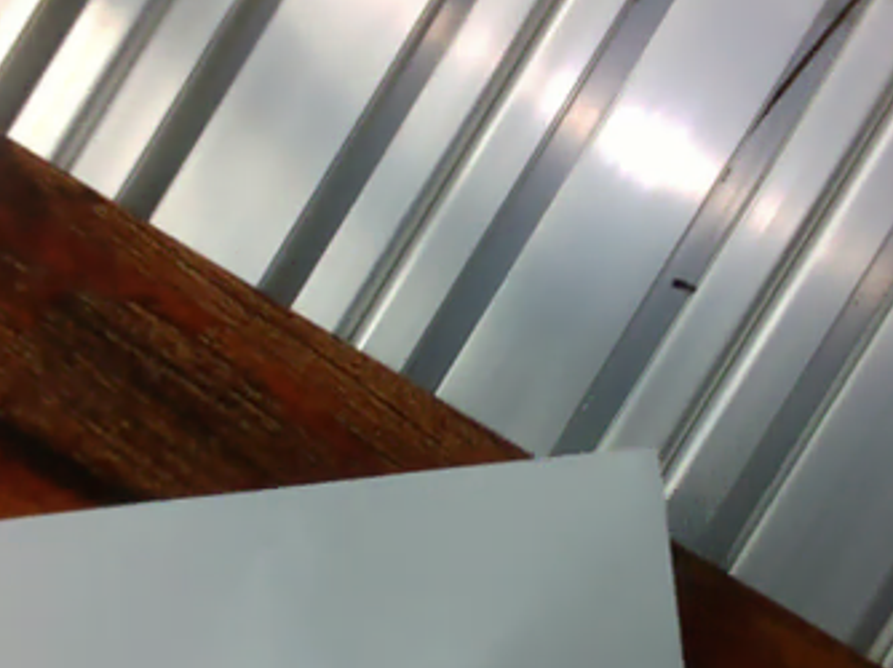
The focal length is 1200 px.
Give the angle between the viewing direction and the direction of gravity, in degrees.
6
